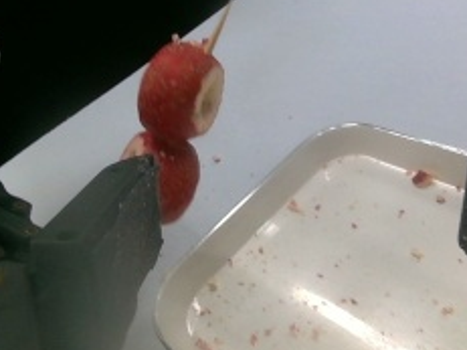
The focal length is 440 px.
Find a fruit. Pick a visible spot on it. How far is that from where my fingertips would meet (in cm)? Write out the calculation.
Where the fingertips would meet: at (305, 178), depth ≈ 11.2 cm
Fruit: at (174, 152), depth ≈ 13.4 cm
Forward = object depth - fingertip depth = 13.4 - 11.2 = 2.2 cm
Right of the fingertips ≈ -3.8 cm
Down from the fingertips ≈ -0.7 cm
Straight-line distance = √(forward² + right² + down²) = √(2.2² + (-3.8)² + (-0.7)²) = 4.4 cm
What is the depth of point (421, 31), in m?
0.33
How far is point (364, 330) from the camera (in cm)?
17.3
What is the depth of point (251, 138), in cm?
31.2
